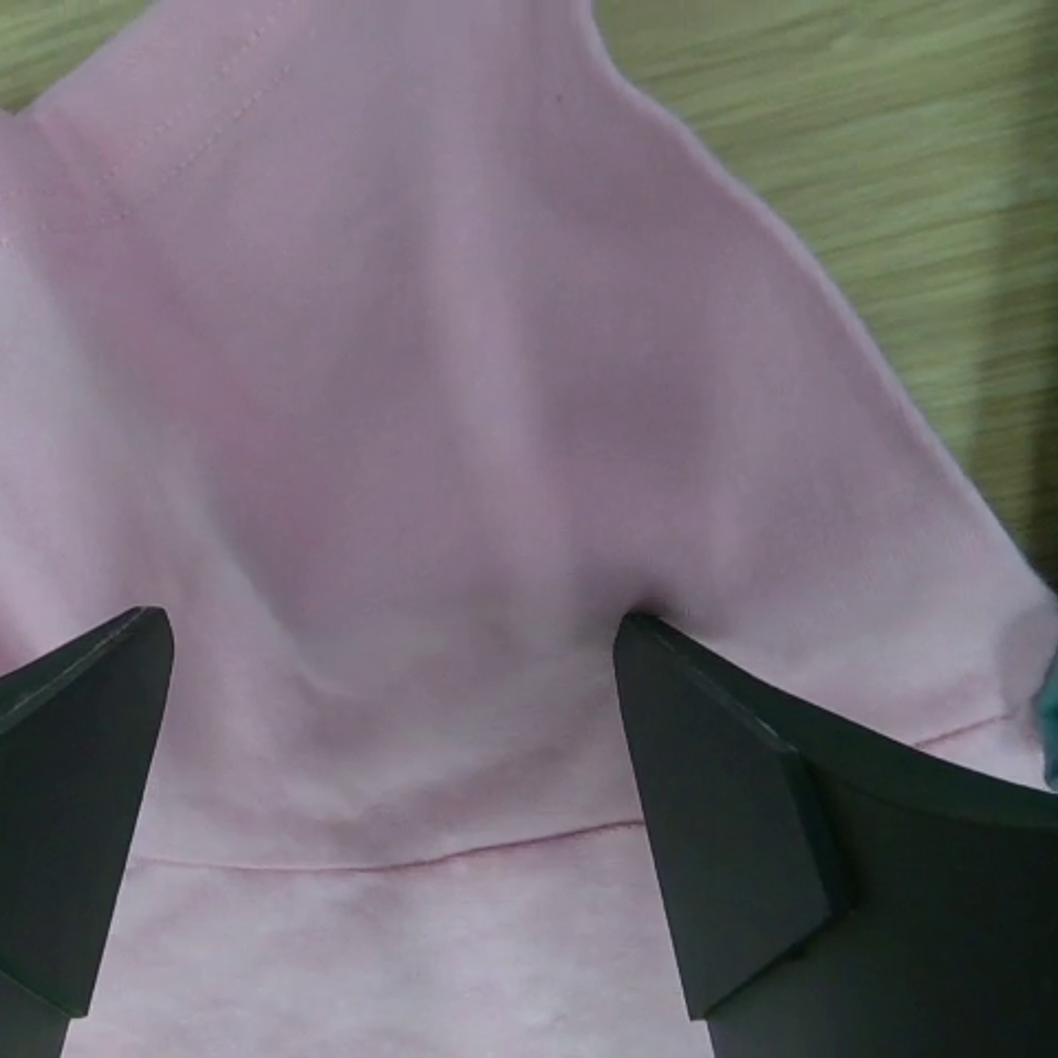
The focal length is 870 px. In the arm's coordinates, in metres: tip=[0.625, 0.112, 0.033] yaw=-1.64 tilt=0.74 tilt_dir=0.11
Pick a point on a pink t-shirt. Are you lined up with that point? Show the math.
Pink t-shirt: at (347, 336)
Where the gripper would land if lowered straight down: (392, 622)
Gap right in the image ~ -0.007 m
Gap up in the image ~ 0.050 m
Image right, in the arm's axes = (cos(yaw), sin(yaw)) = (cos(-1.64), sin(-1.64)) = (-0.069, -0.998)
Image up, in the arm's axes = (-sin(yaw), cos(yaw)) = (0.998, -0.069)
Move = gap right * image right + gap up * image up = -0.007 * (-0.069, -0.998) + 0.050 * (0.998, -0.069) = (0.050, 0.004) m
Target = tip + move = (0.625, 0.112) + (0.050, 0.004) = (0.675, 0.116) m
Distance to move = sqrt(0.050**2 + 0.004**2) = 0.050 m
Lined up (within 0.02 m)? 0.050 >= 0.02, so no
